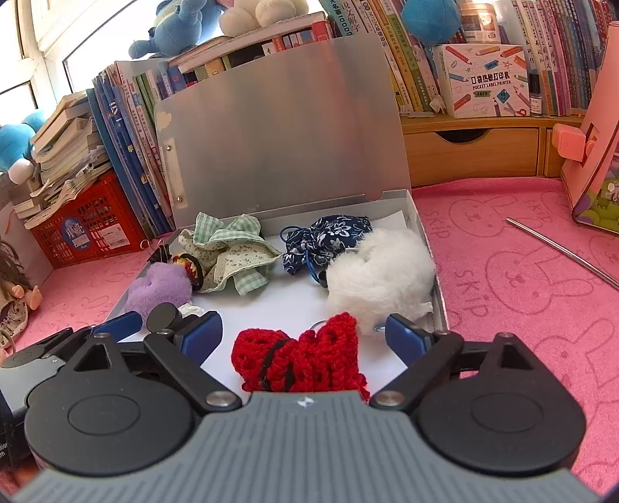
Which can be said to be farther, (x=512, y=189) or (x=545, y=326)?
(x=512, y=189)

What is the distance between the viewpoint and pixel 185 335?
0.10 metres

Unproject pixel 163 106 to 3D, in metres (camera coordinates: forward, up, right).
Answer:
(0.329, 0.192, -0.197)

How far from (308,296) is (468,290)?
0.14 metres

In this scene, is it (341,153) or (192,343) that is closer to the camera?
(192,343)

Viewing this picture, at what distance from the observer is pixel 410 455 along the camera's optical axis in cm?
3.8

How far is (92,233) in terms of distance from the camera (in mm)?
429

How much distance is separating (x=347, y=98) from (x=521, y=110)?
22.9 centimetres

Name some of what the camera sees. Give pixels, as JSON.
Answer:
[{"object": "pink box", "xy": [596, 154]}, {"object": "metal rod", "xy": [561, 247]}]

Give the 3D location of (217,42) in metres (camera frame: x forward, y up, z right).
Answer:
(0.295, 0.267, -0.117)

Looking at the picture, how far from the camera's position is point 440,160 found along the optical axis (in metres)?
0.32

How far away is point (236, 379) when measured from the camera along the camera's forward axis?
0.629 ft

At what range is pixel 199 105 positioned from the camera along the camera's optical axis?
0.32 meters

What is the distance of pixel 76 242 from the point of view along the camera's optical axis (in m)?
0.45

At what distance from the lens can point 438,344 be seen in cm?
8.2

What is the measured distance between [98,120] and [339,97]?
1.140 feet

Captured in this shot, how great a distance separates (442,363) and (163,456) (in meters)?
0.07

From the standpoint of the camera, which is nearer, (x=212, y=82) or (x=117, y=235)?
(x=212, y=82)
